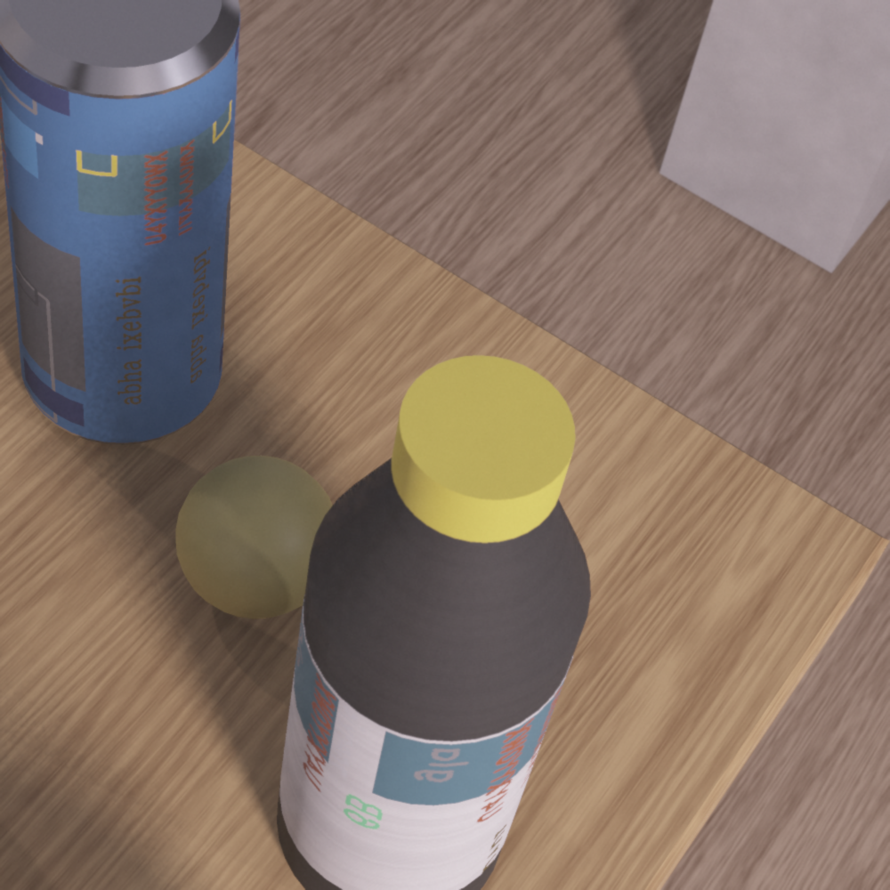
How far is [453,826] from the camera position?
0.395 m

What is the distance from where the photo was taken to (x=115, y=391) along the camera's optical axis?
48.1cm

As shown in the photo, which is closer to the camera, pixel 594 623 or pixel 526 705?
pixel 526 705

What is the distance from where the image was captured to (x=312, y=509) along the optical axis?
458mm

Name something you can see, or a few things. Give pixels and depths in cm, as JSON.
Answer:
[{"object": "bottle", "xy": [434, 638], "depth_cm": 34.1}, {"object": "can", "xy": [119, 206], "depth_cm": 42.5}]

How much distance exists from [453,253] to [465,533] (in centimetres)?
126.2

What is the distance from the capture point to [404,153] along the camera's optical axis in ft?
5.354

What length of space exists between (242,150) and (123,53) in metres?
0.171

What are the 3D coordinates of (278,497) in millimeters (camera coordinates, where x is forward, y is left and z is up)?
(454, 39, -13)

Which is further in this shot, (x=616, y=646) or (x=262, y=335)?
(x=262, y=335)

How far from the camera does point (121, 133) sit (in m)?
0.407

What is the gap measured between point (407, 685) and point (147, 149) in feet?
0.452

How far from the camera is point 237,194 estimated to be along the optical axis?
56.0 cm

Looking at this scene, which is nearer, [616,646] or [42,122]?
[42,122]

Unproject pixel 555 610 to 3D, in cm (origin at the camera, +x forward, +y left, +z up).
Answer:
(34.9, -2.0, -3.0)

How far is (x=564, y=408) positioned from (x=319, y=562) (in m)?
0.059

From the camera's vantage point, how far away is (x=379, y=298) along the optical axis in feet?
1.785

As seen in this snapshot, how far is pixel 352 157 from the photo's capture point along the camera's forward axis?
1.621 metres
